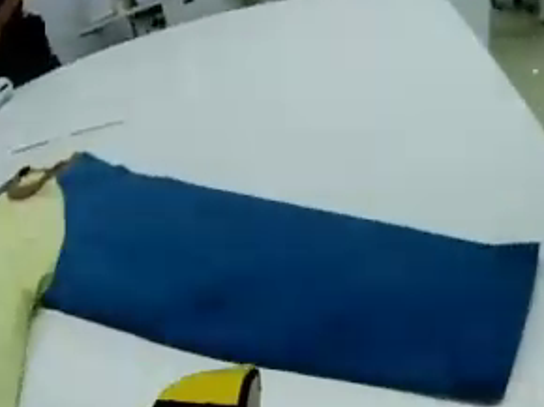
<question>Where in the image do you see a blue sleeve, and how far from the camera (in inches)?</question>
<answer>x=282, y=282, 8 in</answer>
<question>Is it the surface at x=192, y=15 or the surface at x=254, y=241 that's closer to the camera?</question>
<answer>The surface at x=254, y=241.</answer>
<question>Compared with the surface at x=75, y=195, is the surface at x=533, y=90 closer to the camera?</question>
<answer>No.</answer>
